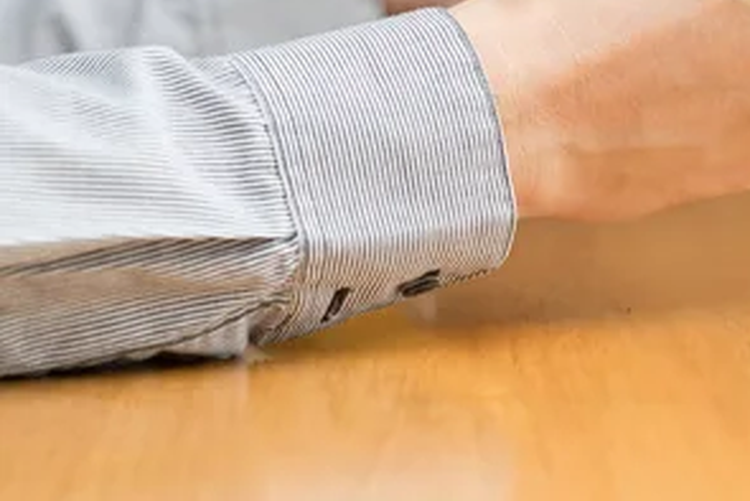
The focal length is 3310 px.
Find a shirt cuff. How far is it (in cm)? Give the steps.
Position in the image: (385, 164)
Edge pixels: (380, 21), (390, 301)
Size in pixels = sqrt((390 - 380)^2 + (301 - 21)^2) = 280 px
Real size ≈ 8.7 cm
Depth = focal length * real size / size in pixels = 3310 * 8.7 / 280 = 102.8 cm
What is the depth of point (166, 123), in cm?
101.9
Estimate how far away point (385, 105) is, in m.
1.033
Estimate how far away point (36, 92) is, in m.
1.026
